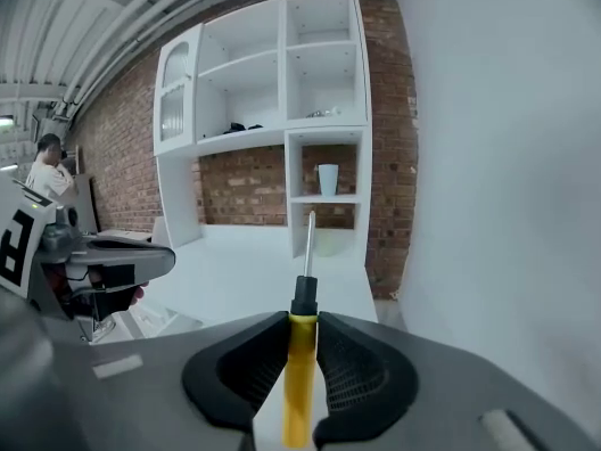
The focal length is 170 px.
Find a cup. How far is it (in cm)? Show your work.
Location: (329, 179)
Edges: (327, 164), (327, 196)
Size in the image = 196 - 164 = 32 px
Real size ≈ 12.7 cm
Depth = focal length · real size / size in the image = 170 · 12.7 / 32 = 67.5 cm
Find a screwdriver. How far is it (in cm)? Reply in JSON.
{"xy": [299, 374], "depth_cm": 10.1}
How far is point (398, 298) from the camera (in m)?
1.04
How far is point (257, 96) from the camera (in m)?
0.74
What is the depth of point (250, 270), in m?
0.66
